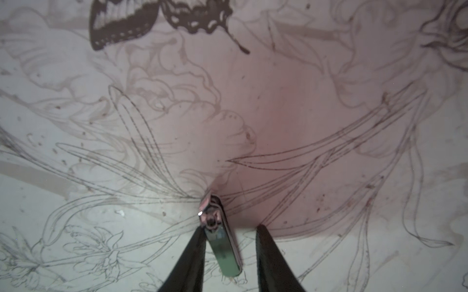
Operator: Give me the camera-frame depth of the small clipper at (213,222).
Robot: 3.3 in
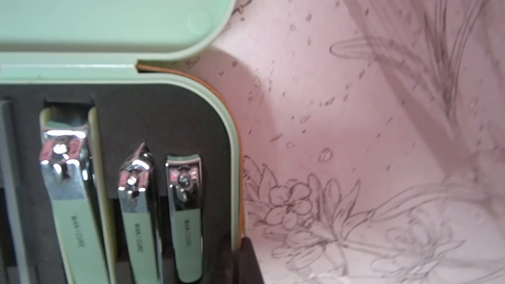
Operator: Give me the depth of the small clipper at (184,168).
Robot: 3.5 in
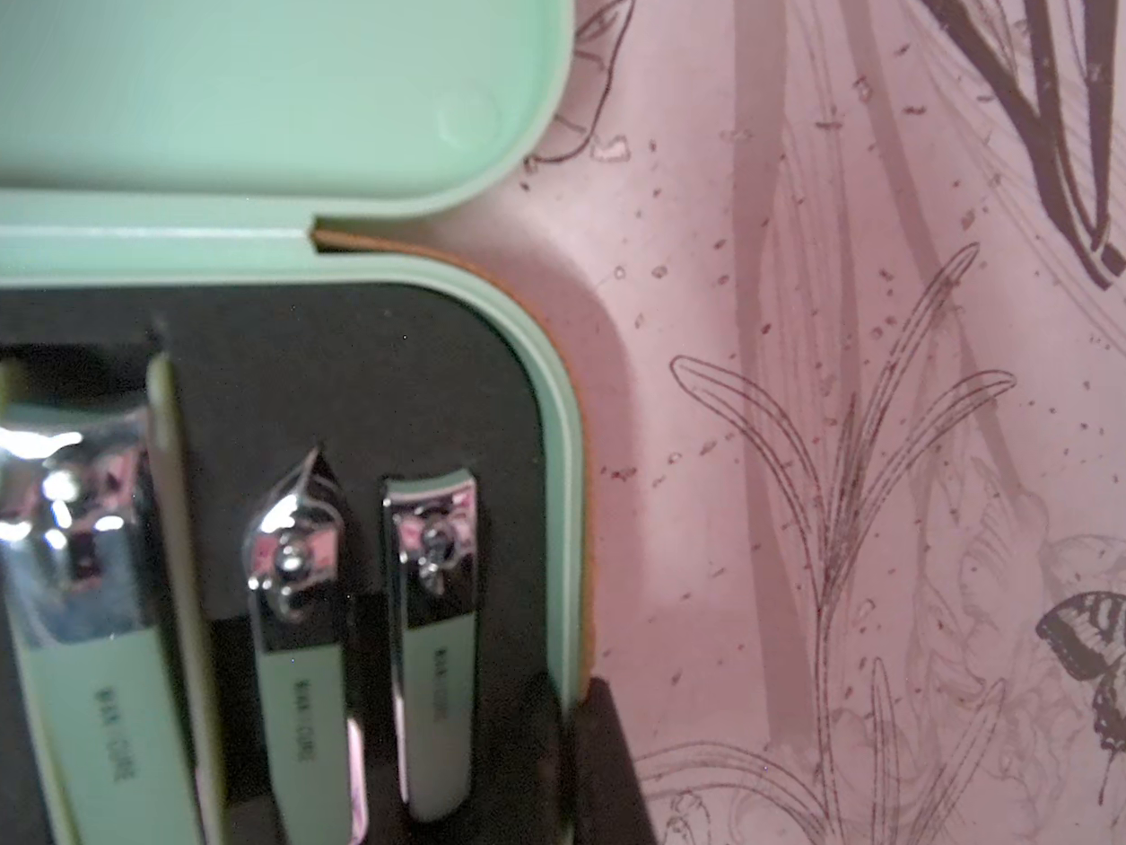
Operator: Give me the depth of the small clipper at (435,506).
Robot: 3.3 in
